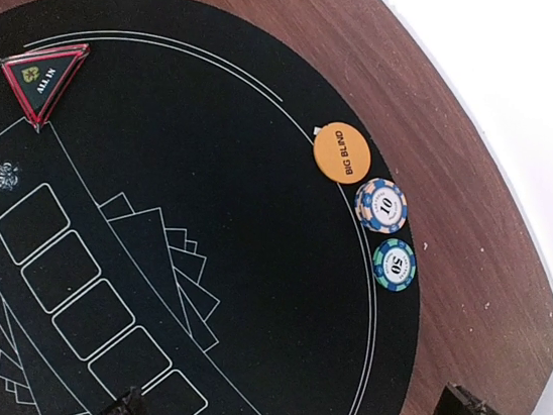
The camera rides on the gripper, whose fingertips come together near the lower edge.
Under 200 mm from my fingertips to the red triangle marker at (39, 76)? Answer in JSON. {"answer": false}
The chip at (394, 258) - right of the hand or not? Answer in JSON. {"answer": true}
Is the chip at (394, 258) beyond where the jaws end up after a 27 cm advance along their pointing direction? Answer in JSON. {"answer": false}
